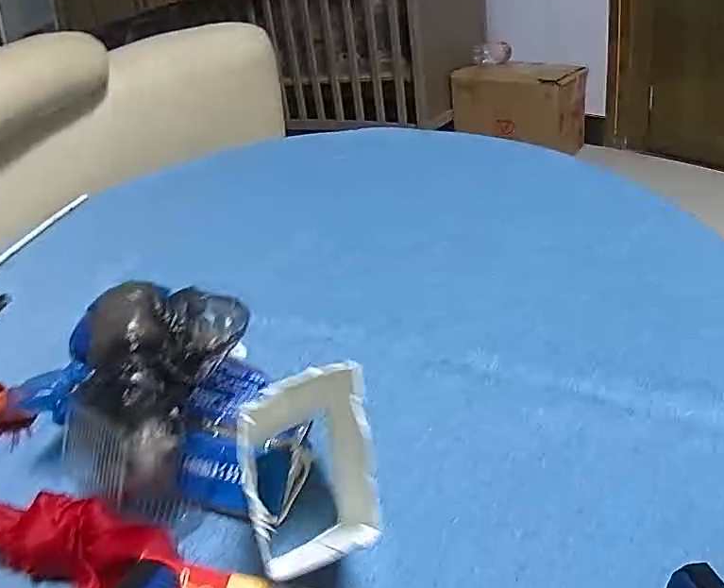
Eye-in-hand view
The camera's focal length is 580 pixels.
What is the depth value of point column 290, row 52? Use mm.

2278 mm

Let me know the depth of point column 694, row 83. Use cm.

209.5 cm

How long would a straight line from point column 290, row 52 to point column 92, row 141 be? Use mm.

1701 mm

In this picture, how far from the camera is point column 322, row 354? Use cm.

36.7 cm

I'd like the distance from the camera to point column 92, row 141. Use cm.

76.9 cm

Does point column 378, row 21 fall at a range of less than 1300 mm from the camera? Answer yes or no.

No

